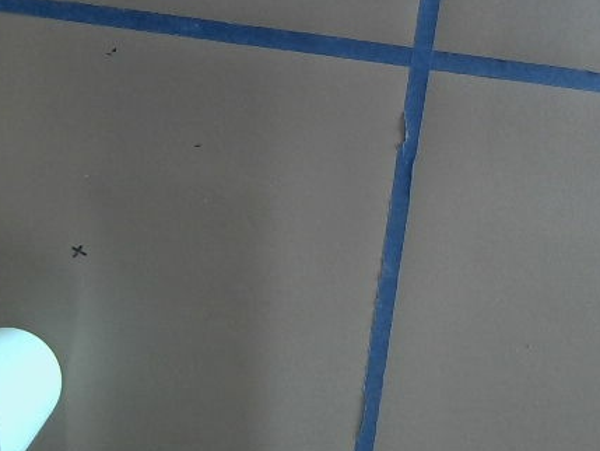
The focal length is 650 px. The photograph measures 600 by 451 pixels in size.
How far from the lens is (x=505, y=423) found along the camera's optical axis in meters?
0.348

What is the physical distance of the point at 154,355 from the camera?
35.6 cm

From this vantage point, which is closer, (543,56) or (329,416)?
(543,56)

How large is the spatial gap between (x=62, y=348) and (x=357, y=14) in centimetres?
23.6

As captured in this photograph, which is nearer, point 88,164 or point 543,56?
point 543,56

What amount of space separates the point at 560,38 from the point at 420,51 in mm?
72

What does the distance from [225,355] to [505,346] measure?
150 millimetres

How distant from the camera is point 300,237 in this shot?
0.342 meters

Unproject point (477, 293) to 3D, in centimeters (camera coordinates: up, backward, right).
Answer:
(-3.6, -34.0, 9.4)

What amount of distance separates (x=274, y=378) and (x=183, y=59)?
175 mm

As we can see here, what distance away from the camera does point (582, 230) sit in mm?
332

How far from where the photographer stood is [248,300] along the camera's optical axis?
34.9 centimetres

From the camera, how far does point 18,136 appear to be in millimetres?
346

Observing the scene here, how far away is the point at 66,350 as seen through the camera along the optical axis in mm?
359

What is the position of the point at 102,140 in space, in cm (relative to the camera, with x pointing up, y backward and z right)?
(4.4, -34.3, -10.3)

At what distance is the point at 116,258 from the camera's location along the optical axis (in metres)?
0.350

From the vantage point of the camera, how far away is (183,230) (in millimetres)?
346

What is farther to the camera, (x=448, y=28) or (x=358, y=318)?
(x=358, y=318)

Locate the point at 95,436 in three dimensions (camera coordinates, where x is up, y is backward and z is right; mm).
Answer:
(-114, -364, -110)

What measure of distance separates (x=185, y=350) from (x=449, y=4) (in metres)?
0.228

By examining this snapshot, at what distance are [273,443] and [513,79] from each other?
0.761 ft
